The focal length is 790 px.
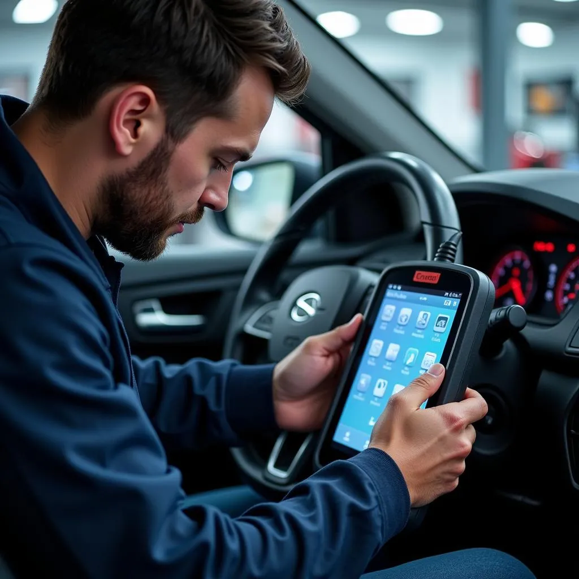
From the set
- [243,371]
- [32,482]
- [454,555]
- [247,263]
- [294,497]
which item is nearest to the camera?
[32,482]

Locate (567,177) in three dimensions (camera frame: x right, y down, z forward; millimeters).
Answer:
(407, -163, 1149)

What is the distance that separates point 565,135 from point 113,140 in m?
10.1

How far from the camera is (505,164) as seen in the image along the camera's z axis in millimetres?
2949

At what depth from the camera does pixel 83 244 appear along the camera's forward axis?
0.74 m

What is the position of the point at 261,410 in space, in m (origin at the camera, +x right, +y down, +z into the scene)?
(-0.04, 0.17, 1.12)

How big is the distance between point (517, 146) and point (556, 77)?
9.30 feet

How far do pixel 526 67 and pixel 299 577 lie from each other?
1127cm

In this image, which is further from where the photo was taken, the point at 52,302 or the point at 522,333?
the point at 522,333

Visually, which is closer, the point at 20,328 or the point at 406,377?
the point at 20,328

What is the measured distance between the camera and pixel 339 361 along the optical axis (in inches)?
43.6

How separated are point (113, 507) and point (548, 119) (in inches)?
393

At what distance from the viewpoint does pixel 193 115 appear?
0.78m

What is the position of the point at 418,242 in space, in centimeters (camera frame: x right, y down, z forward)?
(25, -9, 155)

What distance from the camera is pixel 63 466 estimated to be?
0.62m

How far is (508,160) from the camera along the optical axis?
301cm

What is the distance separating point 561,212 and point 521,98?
10.0m

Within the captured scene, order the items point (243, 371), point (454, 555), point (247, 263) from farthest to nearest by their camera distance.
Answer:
point (247, 263), point (243, 371), point (454, 555)

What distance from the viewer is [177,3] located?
76 centimetres

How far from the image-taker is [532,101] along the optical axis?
9.80 meters

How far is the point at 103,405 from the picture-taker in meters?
0.65

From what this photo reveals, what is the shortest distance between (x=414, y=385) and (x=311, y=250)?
1.04 metres
